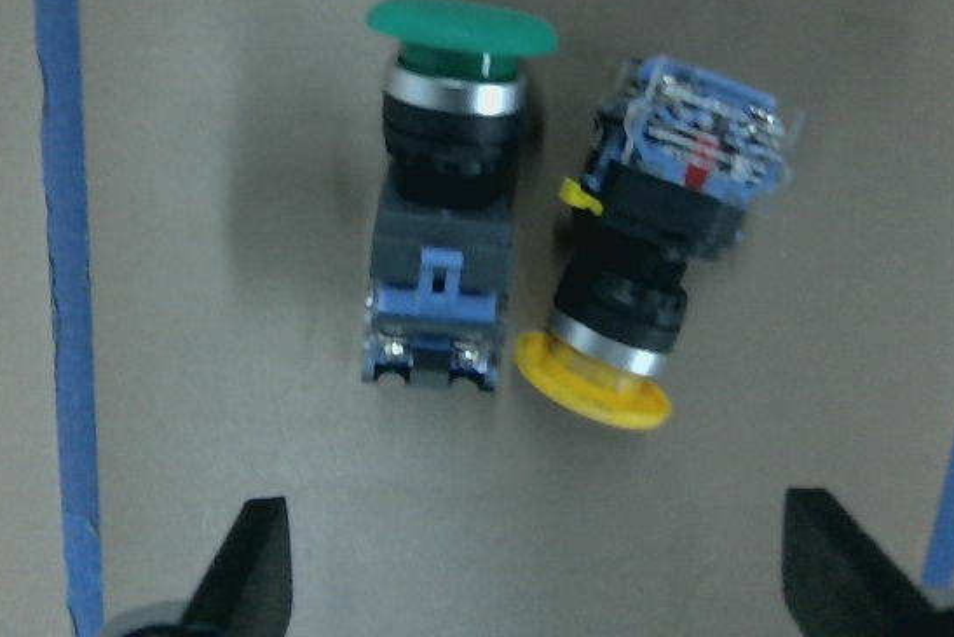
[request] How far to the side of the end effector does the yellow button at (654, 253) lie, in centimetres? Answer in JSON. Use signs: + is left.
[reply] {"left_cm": -3.2}
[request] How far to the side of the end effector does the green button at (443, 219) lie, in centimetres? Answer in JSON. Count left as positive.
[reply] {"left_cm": 1.8}
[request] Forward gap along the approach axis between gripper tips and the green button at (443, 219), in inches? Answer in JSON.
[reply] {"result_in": 1.1}
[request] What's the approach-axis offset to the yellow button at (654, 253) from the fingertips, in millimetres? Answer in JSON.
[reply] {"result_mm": 38}
